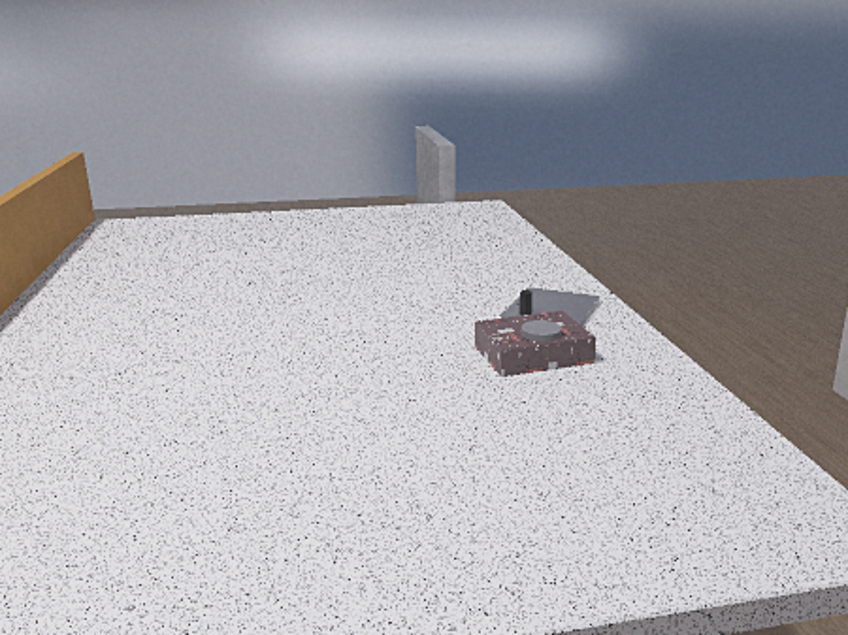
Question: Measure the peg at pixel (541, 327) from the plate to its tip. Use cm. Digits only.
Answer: 0.8

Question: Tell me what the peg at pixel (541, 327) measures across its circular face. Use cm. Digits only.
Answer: 4.5

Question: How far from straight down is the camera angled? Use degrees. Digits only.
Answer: 69

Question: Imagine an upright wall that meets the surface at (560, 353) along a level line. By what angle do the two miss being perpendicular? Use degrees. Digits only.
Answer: 89

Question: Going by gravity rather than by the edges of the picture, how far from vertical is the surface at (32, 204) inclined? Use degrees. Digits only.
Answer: 0

